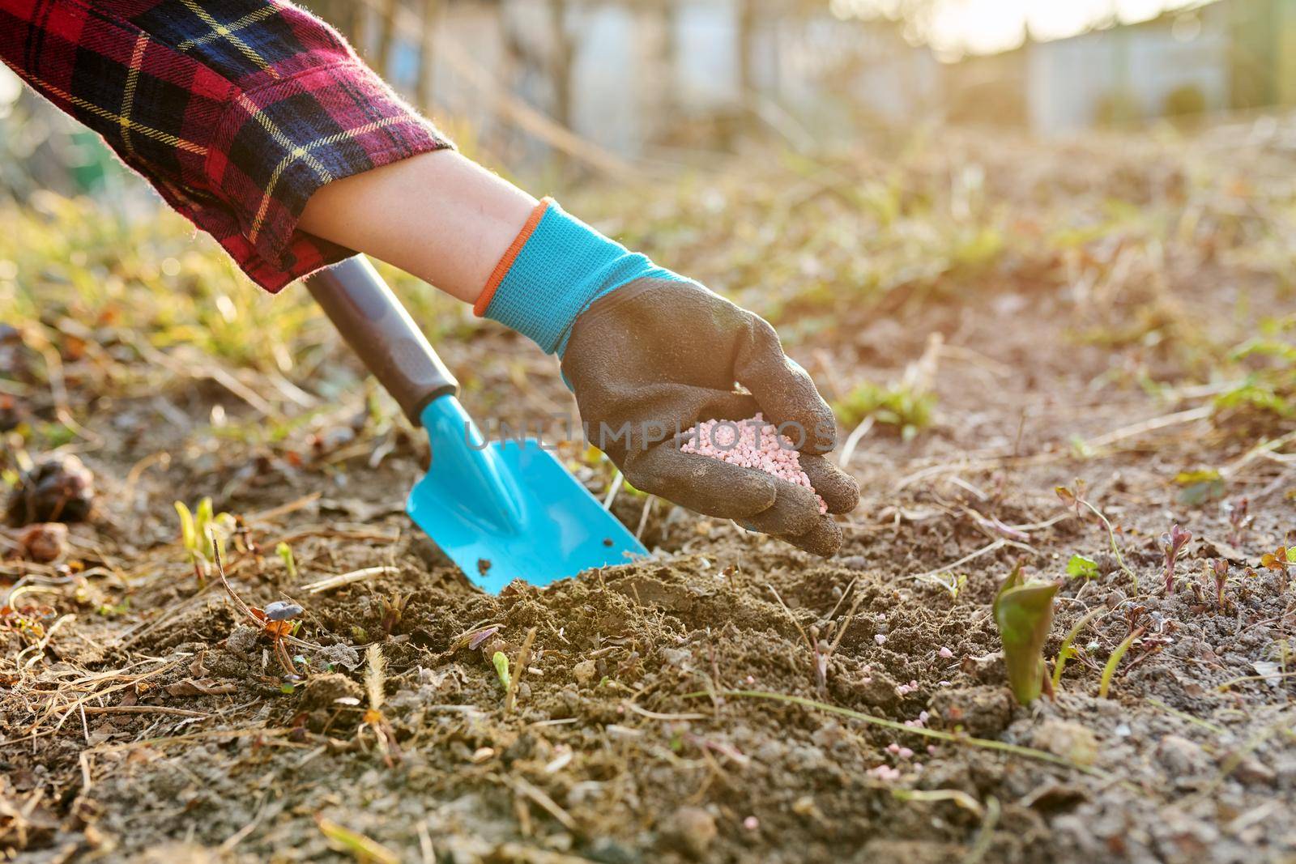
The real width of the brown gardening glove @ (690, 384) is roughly 9 cm.
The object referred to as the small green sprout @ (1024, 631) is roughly 5 cm long.
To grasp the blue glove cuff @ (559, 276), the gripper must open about 7 cm.
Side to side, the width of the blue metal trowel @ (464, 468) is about 8 cm.
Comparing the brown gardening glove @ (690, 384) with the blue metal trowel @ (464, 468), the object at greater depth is the blue metal trowel.
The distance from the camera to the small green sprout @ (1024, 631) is 43 cm.
